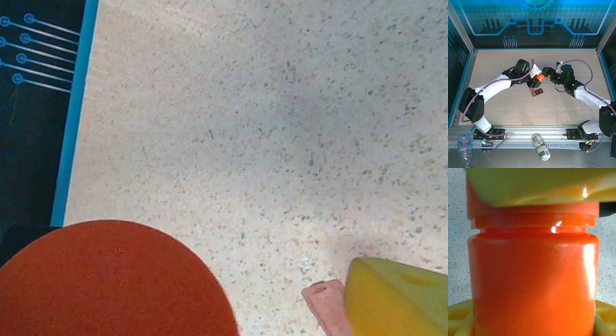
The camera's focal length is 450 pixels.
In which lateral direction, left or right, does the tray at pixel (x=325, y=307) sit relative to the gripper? Right, that's it.
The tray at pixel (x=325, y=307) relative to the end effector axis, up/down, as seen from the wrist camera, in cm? Should be 13.5 cm down.
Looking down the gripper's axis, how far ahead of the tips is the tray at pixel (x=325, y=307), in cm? 11.0 cm more.
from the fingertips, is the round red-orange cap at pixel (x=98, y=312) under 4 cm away Yes.
